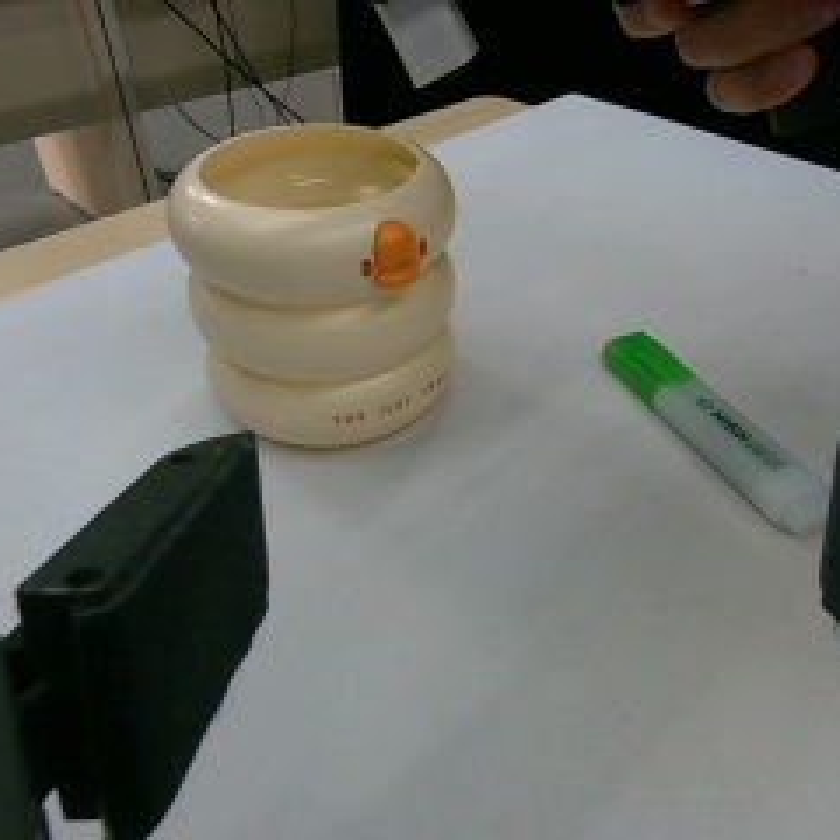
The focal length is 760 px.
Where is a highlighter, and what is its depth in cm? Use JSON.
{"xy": [771, 481], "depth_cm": 27.6}
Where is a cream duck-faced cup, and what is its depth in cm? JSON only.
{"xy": [365, 341], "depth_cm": 26.9}
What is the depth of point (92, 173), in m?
1.80
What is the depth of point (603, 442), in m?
0.31
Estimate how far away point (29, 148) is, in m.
2.22
